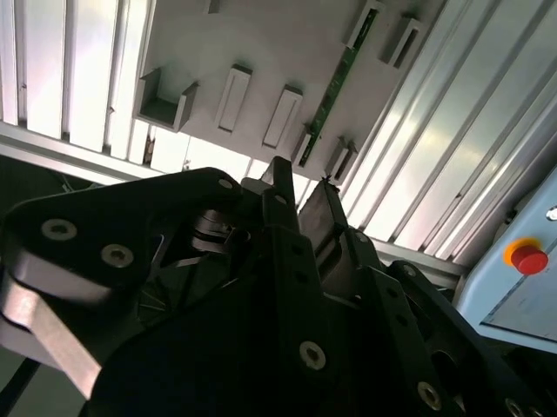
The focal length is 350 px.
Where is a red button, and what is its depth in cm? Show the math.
Location: (528, 260)
Opposite edges: (518, 248), (540, 271)
Apparent size = sqrt((540 - 518)^2 + (271 - 248)^2) = 32 px
Physical size ≈ 3.0 cm
Depth = focal length * physical size / apparent size = 350 * 3.0 / 32 = 32.8 cm
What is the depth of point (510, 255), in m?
0.349
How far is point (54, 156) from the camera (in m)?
0.345
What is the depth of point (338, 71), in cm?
29.0
